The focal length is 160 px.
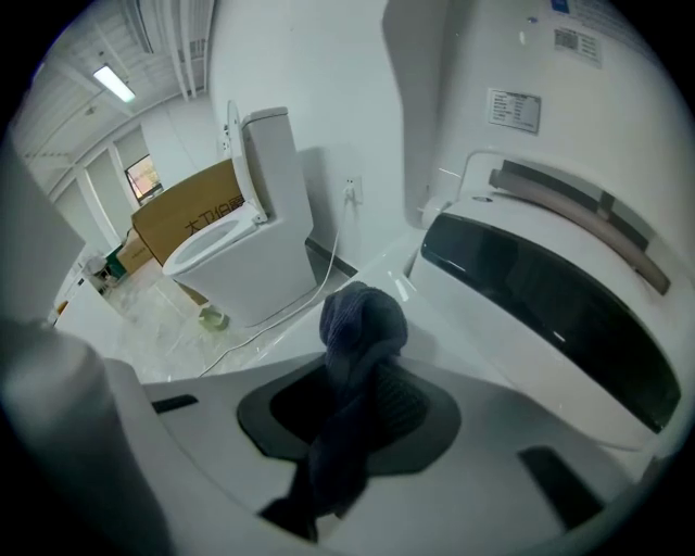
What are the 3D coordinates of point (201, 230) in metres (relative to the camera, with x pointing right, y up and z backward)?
(-0.690, 0.204, -0.586)

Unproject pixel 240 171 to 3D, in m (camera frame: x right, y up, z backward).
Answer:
(-0.402, 0.378, -0.469)

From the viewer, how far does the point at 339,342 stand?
9.0 centimetres

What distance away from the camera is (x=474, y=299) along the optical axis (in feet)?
0.308

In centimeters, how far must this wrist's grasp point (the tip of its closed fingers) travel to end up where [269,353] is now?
6.4

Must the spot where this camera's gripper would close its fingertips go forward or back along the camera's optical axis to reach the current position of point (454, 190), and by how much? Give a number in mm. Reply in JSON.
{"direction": "forward", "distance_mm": 36}

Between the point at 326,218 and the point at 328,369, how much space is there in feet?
2.240

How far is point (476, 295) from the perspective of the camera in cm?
9.2

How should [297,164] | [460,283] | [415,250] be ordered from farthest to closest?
[297,164] > [415,250] > [460,283]

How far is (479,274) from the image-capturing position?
0.299ft

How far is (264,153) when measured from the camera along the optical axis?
36.5 cm

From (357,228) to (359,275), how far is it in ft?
1.445

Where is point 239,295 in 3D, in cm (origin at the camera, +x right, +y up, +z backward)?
(-42.3, -7.9, -54.8)

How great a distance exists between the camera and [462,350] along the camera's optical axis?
97 millimetres

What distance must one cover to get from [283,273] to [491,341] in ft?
2.145

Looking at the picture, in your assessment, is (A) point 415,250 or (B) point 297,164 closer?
(A) point 415,250

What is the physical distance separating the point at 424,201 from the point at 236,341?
0.841 m

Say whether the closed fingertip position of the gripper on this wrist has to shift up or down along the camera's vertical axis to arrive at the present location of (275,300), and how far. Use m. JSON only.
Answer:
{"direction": "down", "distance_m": 0.057}

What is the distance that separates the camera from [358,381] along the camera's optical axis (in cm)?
8.7

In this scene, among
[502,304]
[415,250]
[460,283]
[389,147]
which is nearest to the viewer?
[502,304]

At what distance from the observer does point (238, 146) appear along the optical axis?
0.345m

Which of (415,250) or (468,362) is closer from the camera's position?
(468,362)

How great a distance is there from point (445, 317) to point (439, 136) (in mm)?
174

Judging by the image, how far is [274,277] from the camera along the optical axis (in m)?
0.606

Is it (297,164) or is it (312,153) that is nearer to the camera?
(297,164)

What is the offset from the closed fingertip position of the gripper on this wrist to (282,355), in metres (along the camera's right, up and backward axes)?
(-0.049, -0.013, -0.014)

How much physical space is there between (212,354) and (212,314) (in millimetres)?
194
